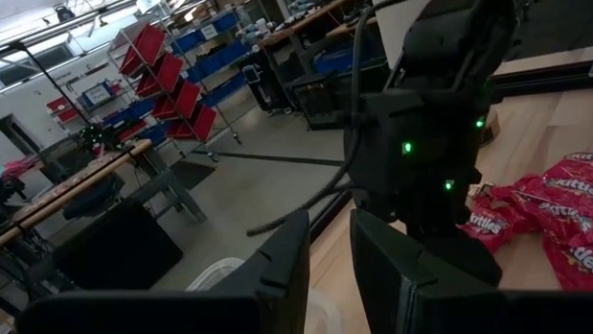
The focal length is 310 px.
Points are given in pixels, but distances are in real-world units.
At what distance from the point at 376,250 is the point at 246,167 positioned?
3.34 m

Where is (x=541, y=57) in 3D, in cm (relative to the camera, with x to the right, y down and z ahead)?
(54.8, -24.5, 68.8)

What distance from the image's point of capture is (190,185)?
3709 mm

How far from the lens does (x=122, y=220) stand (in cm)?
214.3

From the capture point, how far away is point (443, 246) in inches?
10.42

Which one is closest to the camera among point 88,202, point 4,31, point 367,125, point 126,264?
point 367,125

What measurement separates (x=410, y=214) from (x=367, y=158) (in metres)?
0.08

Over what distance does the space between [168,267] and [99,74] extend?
12.346 ft

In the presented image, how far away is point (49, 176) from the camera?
10.602 feet

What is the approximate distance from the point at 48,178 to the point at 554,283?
4132 millimetres

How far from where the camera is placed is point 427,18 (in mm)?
266

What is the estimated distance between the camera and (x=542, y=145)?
0.47 meters

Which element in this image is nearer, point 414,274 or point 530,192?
point 414,274

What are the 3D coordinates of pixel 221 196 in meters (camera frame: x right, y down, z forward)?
(-0.735, 0.288, 3.054)

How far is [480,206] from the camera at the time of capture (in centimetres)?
40.8

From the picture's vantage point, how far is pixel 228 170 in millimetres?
3559

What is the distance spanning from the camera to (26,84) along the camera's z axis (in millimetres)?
4372

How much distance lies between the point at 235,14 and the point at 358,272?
5611 mm

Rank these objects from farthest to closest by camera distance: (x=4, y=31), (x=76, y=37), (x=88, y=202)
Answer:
(x=76, y=37), (x=4, y=31), (x=88, y=202)

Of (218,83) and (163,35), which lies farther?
(218,83)

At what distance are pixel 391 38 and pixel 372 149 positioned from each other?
0.34 m

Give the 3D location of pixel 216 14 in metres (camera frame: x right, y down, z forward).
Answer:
(-1.300, -2.453, 5.015)

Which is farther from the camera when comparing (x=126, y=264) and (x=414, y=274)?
(x=126, y=264)
